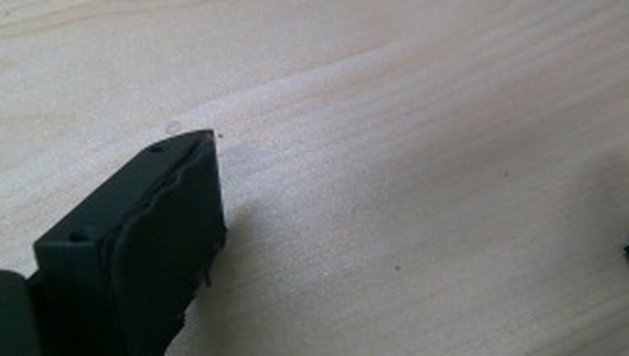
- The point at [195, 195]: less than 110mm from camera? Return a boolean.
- true
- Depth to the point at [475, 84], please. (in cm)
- 11.5cm
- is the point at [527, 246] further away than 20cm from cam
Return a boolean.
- false
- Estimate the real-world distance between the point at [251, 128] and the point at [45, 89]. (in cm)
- 4.9cm
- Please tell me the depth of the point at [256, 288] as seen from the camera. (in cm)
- 10.3cm
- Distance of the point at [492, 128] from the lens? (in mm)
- 110mm
